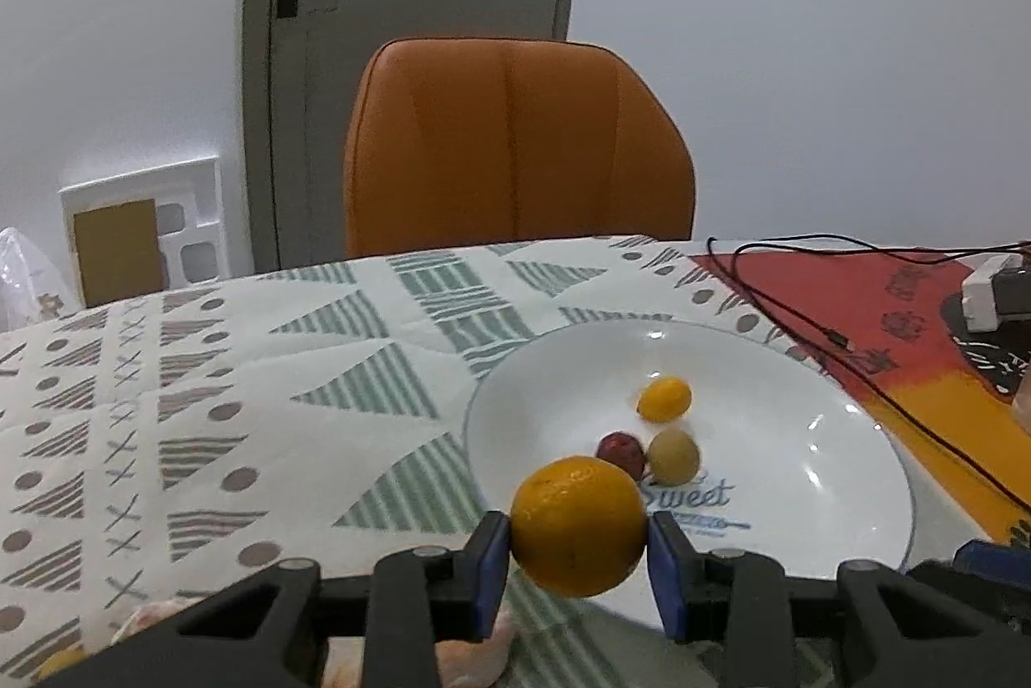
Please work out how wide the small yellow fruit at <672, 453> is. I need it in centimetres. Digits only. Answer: 2.4
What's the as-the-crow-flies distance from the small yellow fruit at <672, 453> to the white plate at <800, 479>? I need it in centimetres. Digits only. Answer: 7.7
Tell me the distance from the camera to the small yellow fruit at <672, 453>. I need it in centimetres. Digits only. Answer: 27.1
